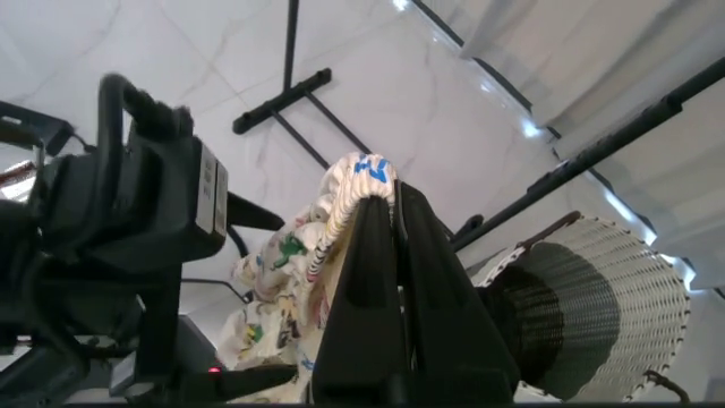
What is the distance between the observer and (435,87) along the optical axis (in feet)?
4.684

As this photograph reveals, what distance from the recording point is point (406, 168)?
1.244m

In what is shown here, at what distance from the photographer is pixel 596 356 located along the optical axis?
0.823 metres

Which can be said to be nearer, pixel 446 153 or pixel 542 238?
pixel 542 238

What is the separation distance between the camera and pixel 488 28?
139.7cm

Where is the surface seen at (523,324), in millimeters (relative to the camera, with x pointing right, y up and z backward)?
(473, -343, -1057)

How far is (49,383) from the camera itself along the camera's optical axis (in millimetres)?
389

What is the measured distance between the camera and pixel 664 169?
4.082 ft

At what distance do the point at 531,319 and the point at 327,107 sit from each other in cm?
92.3

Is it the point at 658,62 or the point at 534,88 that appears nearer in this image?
the point at 658,62

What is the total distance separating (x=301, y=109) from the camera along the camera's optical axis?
123.3cm

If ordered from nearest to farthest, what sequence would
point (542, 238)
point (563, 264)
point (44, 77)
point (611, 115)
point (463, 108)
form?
point (542, 238) < point (563, 264) < point (44, 77) < point (611, 115) < point (463, 108)

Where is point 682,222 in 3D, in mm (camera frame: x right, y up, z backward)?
(1147, -60, -1291)

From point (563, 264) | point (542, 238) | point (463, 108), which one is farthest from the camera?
point (463, 108)

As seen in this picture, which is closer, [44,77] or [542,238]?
[542,238]

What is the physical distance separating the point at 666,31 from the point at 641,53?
0.258ft

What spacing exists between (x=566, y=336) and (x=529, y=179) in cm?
60.1

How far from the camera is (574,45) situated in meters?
1.256

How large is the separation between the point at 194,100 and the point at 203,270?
0.548 m

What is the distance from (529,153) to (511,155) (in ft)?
0.287

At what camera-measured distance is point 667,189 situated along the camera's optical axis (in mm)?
1272

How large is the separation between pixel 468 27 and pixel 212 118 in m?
1.063

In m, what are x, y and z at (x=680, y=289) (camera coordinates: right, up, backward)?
(0.668, -0.174, -0.757)
